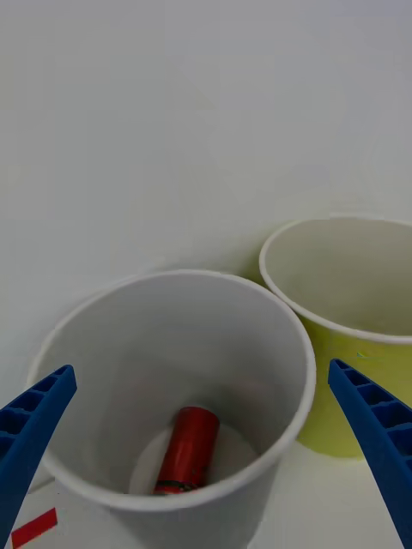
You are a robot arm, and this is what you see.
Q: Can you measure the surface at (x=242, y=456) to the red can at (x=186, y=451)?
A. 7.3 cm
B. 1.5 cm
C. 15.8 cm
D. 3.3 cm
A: A
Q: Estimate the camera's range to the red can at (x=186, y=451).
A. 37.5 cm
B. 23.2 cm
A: A
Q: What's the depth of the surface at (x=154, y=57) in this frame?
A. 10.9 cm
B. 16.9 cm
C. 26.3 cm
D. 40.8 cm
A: C
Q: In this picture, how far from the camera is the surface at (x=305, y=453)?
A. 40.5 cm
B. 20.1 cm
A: A
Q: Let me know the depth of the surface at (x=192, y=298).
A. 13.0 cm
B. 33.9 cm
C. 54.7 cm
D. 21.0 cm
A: B
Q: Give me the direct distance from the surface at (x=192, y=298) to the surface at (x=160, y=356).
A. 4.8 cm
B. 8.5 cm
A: B
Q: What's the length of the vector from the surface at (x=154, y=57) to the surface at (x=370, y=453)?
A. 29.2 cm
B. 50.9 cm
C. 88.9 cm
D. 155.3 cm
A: A
